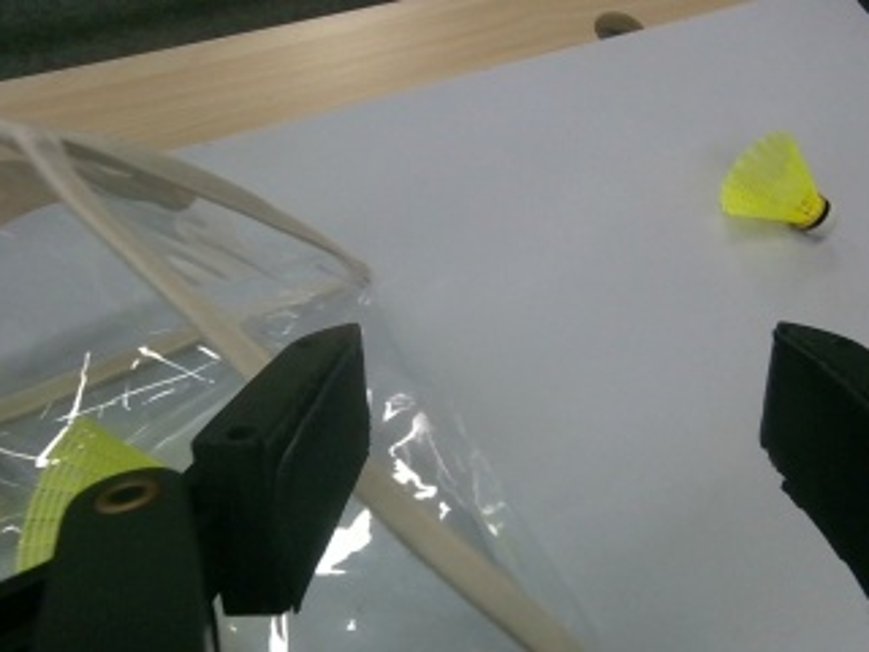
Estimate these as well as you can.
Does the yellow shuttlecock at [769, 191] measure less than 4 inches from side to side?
yes
